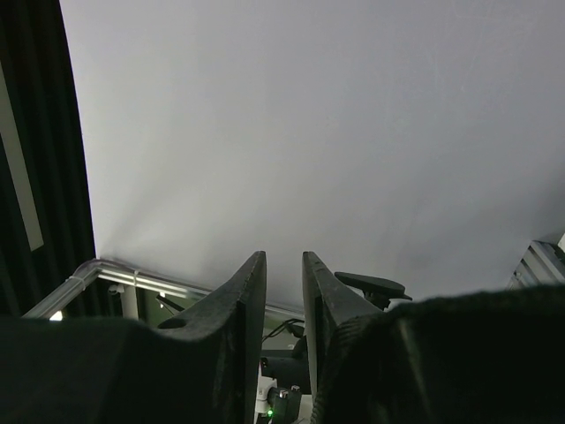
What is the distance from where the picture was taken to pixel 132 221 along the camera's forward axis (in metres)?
0.790

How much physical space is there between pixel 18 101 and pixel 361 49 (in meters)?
1.872

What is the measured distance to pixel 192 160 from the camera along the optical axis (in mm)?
686

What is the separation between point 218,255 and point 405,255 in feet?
1.326

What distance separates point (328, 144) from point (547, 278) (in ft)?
1.405

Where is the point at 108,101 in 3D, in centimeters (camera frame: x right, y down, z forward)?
(-34.4, -22.2, 66.4)

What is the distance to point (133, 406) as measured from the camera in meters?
0.038

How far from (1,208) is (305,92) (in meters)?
1.874

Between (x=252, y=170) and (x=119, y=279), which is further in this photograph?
(x=119, y=279)

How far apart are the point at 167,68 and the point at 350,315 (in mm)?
643

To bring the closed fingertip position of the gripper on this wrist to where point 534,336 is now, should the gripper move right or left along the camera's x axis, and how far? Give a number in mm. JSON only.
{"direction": "right", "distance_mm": 25}

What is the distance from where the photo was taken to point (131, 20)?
58.5 centimetres

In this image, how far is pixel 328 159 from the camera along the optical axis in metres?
0.630

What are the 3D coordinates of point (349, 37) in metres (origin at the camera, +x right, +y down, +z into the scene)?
(0.098, -0.276, 0.533)

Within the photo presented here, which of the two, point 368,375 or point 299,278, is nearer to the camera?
point 368,375

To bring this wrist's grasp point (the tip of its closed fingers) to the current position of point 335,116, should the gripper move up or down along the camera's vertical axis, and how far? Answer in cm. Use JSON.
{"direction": "up", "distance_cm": 19.0}

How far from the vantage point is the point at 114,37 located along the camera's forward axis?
60.4cm

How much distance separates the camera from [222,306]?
0.087 meters

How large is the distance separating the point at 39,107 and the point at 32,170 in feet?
1.090

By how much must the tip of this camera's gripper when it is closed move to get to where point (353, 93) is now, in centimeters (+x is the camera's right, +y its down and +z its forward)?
(11.3, -22.1, 41.9)

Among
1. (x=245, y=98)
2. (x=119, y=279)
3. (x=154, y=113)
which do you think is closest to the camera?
(x=245, y=98)

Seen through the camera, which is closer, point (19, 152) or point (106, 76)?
point (106, 76)

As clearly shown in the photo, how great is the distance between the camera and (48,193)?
199.8 centimetres

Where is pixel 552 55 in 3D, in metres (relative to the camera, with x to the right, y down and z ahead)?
(0.381, -0.230, 0.490)

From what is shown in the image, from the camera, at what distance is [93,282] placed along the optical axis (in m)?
0.843

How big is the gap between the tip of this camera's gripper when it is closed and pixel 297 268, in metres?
0.617

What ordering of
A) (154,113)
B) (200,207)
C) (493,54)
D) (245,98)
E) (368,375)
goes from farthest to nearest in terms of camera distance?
1. (200,207)
2. (154,113)
3. (245,98)
4. (493,54)
5. (368,375)
